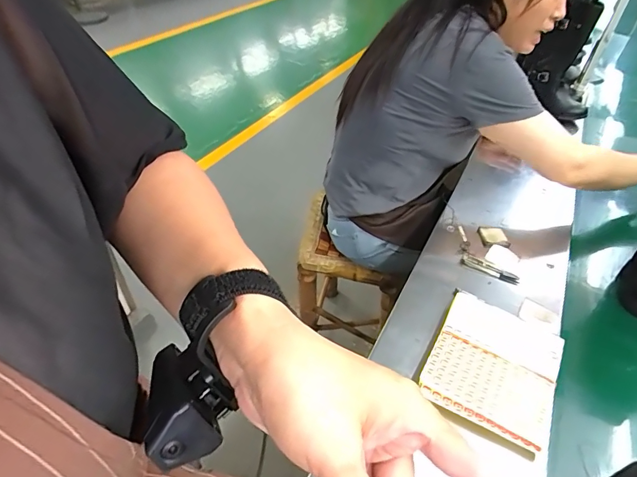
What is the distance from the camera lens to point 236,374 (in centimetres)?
21.0

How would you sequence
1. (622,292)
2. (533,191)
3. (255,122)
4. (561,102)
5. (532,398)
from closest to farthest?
(532,398), (622,292), (533,191), (561,102), (255,122)

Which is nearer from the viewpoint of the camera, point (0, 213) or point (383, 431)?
point (0, 213)

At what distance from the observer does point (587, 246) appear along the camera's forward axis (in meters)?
0.951

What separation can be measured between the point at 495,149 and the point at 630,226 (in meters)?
0.372

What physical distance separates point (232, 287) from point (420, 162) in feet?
2.360

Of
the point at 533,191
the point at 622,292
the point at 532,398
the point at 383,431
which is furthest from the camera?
the point at 533,191

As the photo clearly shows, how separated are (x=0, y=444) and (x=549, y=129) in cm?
83.9

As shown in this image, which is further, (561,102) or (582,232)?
(561,102)

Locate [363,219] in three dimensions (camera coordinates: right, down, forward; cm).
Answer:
(10.2, -4.4, 91.6)

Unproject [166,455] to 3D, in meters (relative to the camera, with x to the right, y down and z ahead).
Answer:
(-0.073, 0.105, 0.208)

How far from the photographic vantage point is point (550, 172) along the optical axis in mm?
771

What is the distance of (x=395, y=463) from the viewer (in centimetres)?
20.2

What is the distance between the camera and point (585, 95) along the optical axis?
1.222m

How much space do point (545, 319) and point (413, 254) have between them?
0.340 m

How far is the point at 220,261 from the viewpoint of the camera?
243 mm

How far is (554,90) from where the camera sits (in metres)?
1.147

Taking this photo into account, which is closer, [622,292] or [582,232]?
[622,292]

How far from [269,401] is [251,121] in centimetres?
260.1

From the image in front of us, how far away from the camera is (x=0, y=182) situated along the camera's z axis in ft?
0.534

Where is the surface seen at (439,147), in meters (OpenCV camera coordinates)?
(0.254, -0.191, 0.838)

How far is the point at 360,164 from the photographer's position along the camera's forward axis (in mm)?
860

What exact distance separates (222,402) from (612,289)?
2.567 ft
